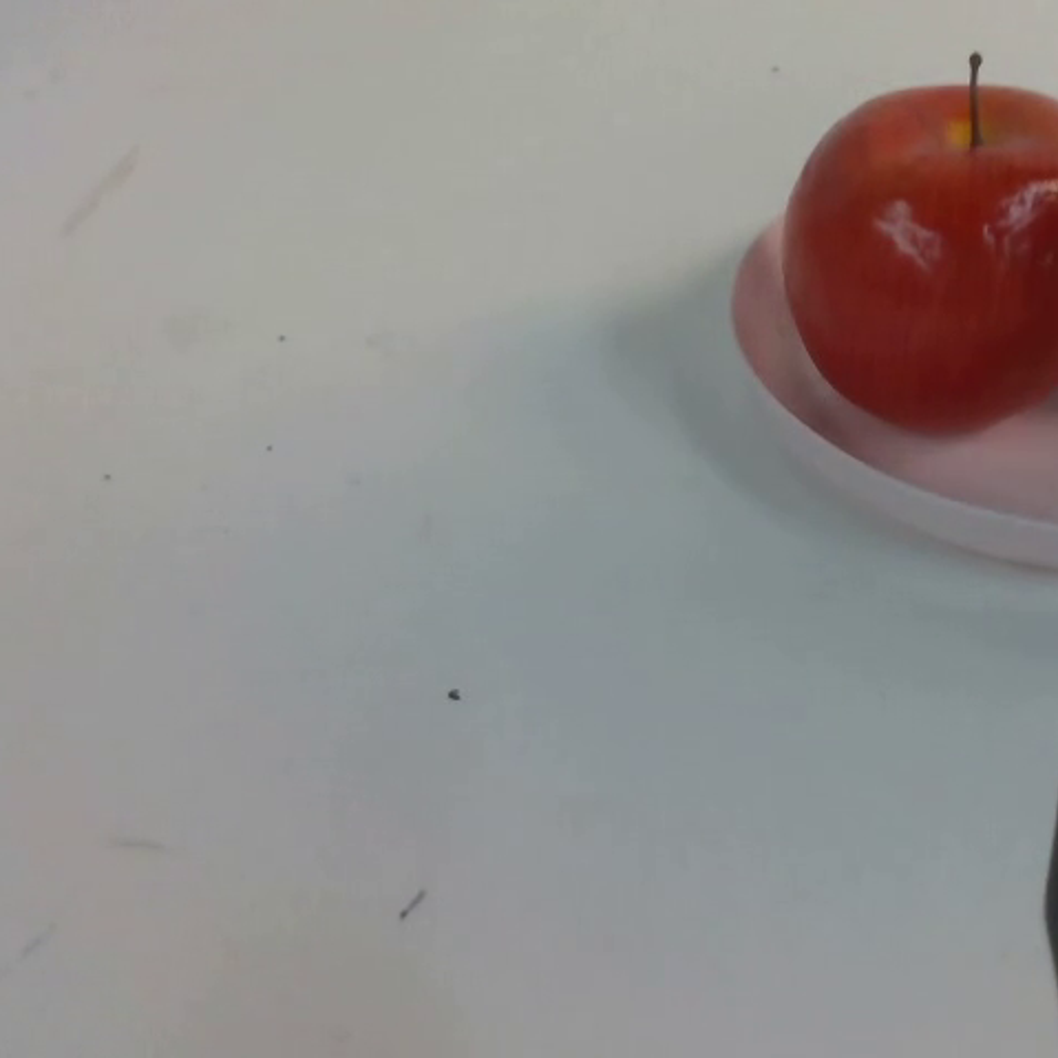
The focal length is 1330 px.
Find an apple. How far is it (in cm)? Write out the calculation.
Position in the image: (957, 217)
Edge pixels: (889, 95), (1026, 406)
Span in the image = √((1026 − 889)² + (406 − 95)²) = 340 px
Real span ≈ 8.1 cm
Distance = focal length × real span / span in the image = 1330 × 8.1 / 340 = 31.7 cm
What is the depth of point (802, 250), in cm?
31.4
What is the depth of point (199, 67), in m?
0.549
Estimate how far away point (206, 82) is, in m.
0.537
